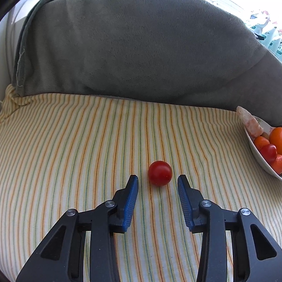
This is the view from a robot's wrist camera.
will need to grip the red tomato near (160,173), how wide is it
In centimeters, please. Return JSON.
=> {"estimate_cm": 2.4}
